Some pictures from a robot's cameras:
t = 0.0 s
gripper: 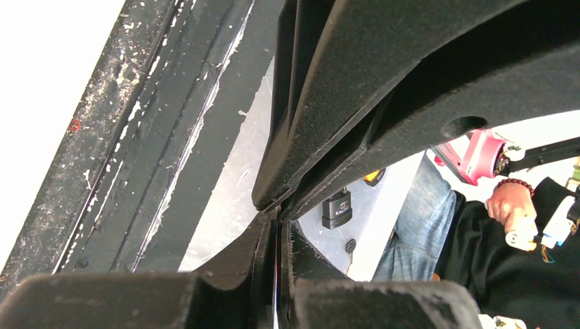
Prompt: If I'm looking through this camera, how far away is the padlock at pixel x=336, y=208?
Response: roughly 0.469 m

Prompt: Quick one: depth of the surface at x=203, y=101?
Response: roughly 0.304 m

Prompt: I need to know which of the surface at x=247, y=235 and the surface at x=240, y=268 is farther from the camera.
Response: the surface at x=247, y=235

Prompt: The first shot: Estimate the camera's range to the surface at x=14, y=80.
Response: roughly 0.212 m

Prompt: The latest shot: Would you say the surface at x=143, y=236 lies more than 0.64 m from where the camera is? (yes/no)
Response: no

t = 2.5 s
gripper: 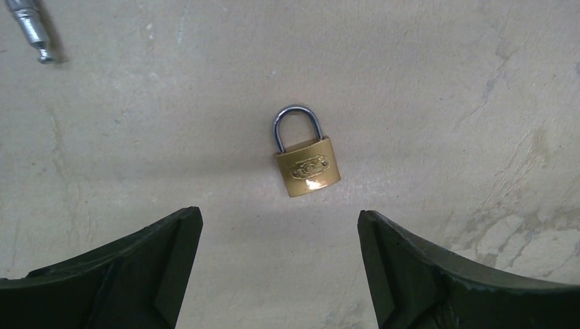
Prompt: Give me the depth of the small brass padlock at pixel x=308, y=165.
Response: roughly 0.188 m

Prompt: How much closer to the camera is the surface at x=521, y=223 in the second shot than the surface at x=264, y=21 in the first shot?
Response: 0.083 m

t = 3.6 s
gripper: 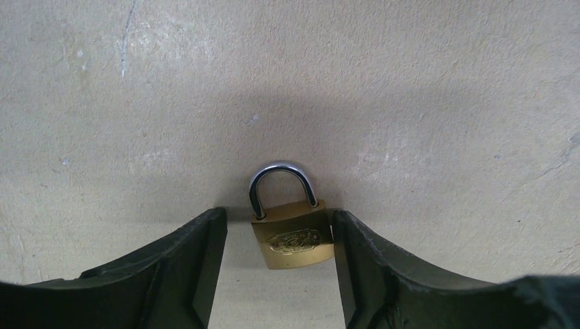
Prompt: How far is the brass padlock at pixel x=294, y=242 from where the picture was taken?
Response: roughly 0.146 m

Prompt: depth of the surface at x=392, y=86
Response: roughly 0.124 m

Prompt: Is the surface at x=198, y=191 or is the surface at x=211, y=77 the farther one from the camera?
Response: the surface at x=198, y=191

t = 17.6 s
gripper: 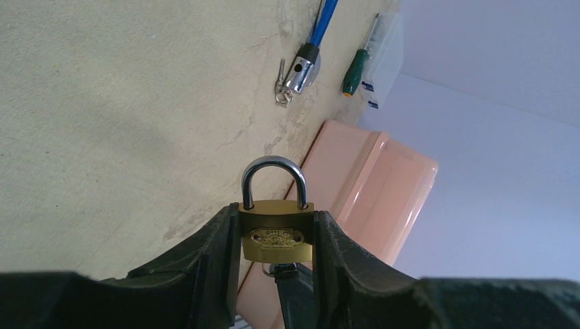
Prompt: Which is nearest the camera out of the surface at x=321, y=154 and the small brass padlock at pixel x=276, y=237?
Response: the small brass padlock at pixel x=276, y=237

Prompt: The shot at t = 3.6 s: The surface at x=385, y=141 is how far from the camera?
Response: roughly 0.134 m

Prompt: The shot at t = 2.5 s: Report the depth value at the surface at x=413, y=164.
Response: roughly 0.211 m

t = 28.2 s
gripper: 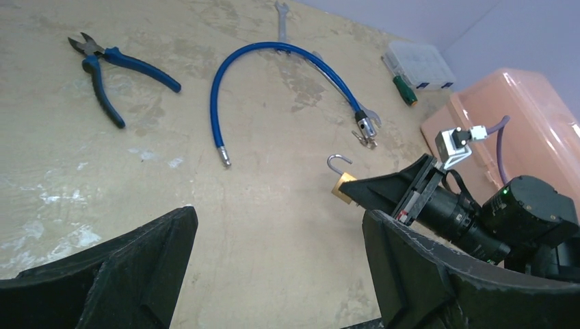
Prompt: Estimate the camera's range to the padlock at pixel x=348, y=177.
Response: roughly 0.419 m

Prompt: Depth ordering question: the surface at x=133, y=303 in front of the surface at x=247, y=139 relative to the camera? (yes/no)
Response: yes

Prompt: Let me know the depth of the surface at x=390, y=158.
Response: roughly 0.613 m

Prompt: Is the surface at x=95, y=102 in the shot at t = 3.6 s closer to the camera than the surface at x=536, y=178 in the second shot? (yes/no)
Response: yes

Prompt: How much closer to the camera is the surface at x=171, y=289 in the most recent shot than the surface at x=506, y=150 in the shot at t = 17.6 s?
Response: 0.592 m

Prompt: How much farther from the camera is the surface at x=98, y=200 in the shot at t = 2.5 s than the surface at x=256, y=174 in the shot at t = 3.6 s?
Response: 0.050 m

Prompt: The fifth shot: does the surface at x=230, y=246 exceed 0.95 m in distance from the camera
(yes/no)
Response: no

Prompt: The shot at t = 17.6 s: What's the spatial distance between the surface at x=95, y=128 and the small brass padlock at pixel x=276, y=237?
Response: roughly 0.146 m

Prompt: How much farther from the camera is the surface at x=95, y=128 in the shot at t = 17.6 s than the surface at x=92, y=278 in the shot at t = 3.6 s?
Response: 0.125 m

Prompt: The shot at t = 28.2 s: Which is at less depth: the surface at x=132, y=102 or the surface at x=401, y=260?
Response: the surface at x=401, y=260

